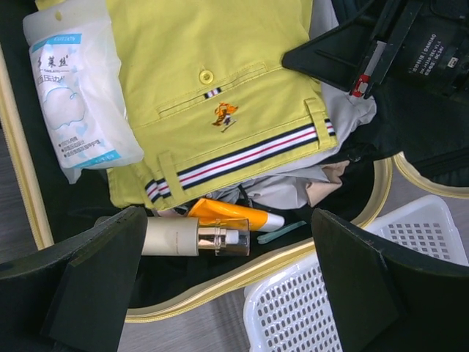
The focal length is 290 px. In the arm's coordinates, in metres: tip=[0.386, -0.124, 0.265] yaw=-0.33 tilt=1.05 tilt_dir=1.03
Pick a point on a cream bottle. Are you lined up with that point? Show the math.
Cream bottle: at (176, 236)
Going straight down, the gripper lands at: (174, 214)
Offset right in the image ≈ -0.001 m
Offset up in the image ≈ -0.022 m
Image right, in the arm's axes = (cos(yaw), sin(yaw)) = (cos(-0.33), sin(-0.33)) = (0.946, -0.324)
Image up, in the arm's axes = (-sin(yaw), cos(yaw)) = (0.324, 0.946)
Move = offset right × image right + offset up × image up = -0.001 × (0.946, -0.324) + (-0.022) × (0.324, 0.946) = (-0.008, -0.020) m
Goal = tip + move = (0.386, -0.124) + (-0.008, -0.020) = (0.378, -0.144) m
Distance to move = √((-0.008)² + (-0.020)²) = 0.022 m
Lined up (within 0.02 m)? 0.022 ≥ 0.02, so no
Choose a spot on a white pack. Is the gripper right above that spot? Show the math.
White pack: at (80, 87)
Going straight down, the gripper lands at: (174, 214)
Offset right in the image ≈ -0.094 m
Offset up in the image ≈ 0.111 m
Image right, in the arm's axes = (cos(yaw), sin(yaw)) = (cos(-0.33), sin(-0.33)) = (0.946, -0.324)
Image up, in the arm's axes = (-sin(yaw), cos(yaw)) = (0.324, 0.946)
Move = offset right × image right + offset up × image up = -0.094 × (0.946, -0.324) + 0.111 × (0.324, 0.946) = (-0.053, 0.135) m
Goal = tip + move = (0.386, -0.124) + (-0.053, 0.135) = (0.333, 0.011) m
Distance to move = √((-0.053)² + 0.135²) = 0.145 m
Lined up (within 0.02 m)? 0.145 ≥ 0.02, so no
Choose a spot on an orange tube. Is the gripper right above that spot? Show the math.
Orange tube: at (227, 213)
Going straight down, the gripper lands at: (174, 214)
Offset right in the image ≈ 0.056 m
Offset up in the image ≈ 0.001 m
Image right, in the arm's axes = (cos(yaw), sin(yaw)) = (cos(-0.33), sin(-0.33)) = (0.946, -0.324)
Image up, in the arm's axes = (-sin(yaw), cos(yaw)) = (0.324, 0.946)
Move = offset right × image right + offset up × image up = 0.056 × (0.946, -0.324) + 0.001 × (0.324, 0.946) = (0.053, -0.017) m
Goal = tip + move = (0.386, -0.124) + (0.053, -0.017) = (0.439, -0.141) m
Distance to move = √(0.053² + (-0.017)²) = 0.056 m
Lined up (within 0.02 m)? 0.056 ≥ 0.02, so no
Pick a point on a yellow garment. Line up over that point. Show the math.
Yellow garment: at (220, 73)
Going straight down, the gripper lands at: (174, 214)
Offset right in the image ≈ 0.039 m
Offset up in the image ≈ 0.154 m
Image right, in the arm's axes = (cos(yaw), sin(yaw)) = (cos(-0.33), sin(-0.33)) = (0.946, -0.324)
Image up, in the arm's axes = (-sin(yaw), cos(yaw)) = (0.324, 0.946)
Move = offset right × image right + offset up × image up = 0.039 × (0.946, -0.324) + 0.154 × (0.324, 0.946) = (0.087, 0.133) m
Goal = tip + move = (0.386, -0.124) + (0.087, 0.133) = (0.473, 0.009) m
Distance to move = √(0.087² + 0.133²) = 0.159 m
Lined up already (within 0.02 m)? 0.159 ≥ 0.02, so no
